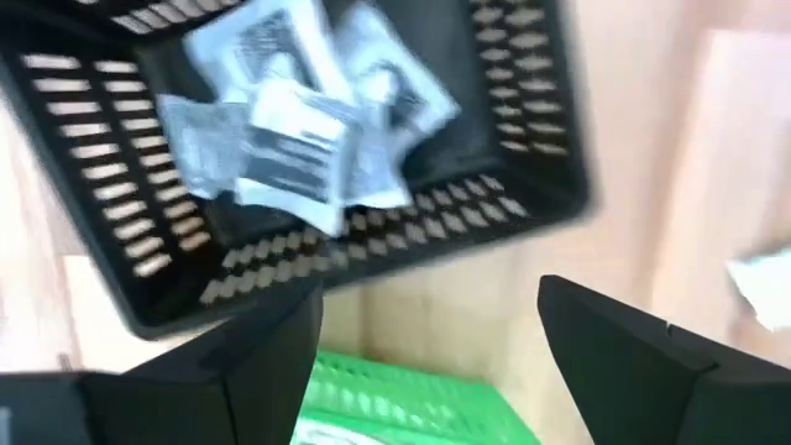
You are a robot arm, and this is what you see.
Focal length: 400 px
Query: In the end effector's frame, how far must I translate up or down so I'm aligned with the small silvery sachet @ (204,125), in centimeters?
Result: Shift 4.0 centimeters up.
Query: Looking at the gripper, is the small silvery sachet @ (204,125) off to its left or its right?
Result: Confirmed: left.
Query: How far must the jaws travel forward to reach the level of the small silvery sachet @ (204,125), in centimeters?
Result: About 5.8 centimeters along the axis.
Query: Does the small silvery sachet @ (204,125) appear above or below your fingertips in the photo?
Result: In the photo, the small silvery sachet @ (204,125) is above the fingertips.
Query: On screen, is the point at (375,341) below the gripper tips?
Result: Yes.
